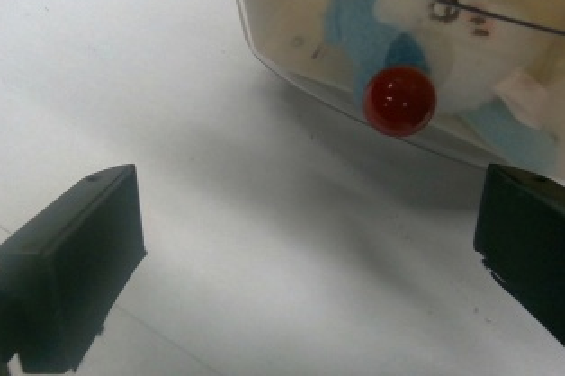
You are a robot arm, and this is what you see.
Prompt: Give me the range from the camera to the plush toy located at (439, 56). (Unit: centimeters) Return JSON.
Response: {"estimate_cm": 11.1}

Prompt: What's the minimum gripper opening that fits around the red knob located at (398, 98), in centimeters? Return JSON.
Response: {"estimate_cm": 1.7}

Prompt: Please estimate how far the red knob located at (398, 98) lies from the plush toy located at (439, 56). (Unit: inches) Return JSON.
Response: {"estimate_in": 1.2}

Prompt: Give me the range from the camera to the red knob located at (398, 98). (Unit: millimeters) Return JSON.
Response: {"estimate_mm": 92}

